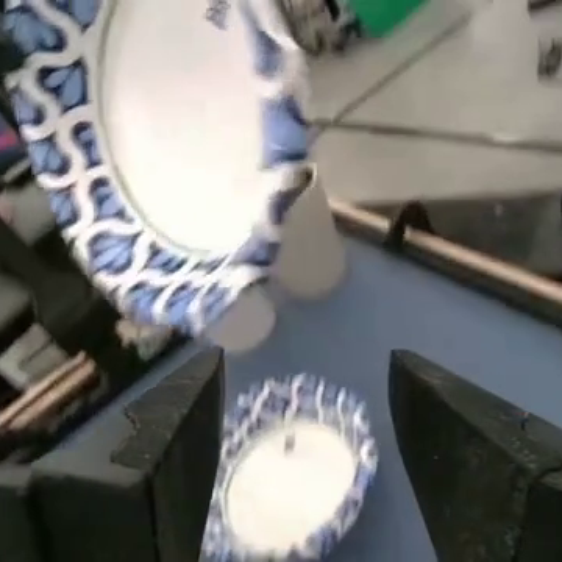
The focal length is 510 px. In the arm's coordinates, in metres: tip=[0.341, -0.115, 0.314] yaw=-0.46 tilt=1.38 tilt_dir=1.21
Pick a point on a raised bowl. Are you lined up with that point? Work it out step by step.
Raised bowl: pixel (166, 149)
Where the gripper would land, going straight down: below the picture
Gap right in the picture ≈ -0.051 m
Gap up in the picture ≈ 0.162 m
Picture right, in the arm's axes = (cos(yaw), sin(yaw)) = (cos(-0.46), sin(-0.46)) = (0.896, -0.444)
Picture up, in the arm's axes = (-sin(yaw), cos(yaw)) = (0.444, 0.896)
Move = gap right × picture right + gap up × picture up = -0.051 × (0.896, -0.444) + 0.162 × (0.444, 0.896) = (0.026, 0.168) m
Goal = tip + move = (0.341, -0.115) + (0.026, 0.168) = (0.367, 0.053) m
Length of the move = √(0.026² + 0.168²) = 0.170 m
Lined up (within 0.02 m)? 0.170 ≥ 0.02, so no
